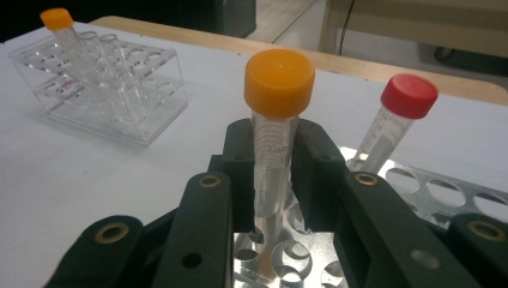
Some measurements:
- Distance (the orange-capped tube near 279,69, the red cap near 410,93) (inches): 3
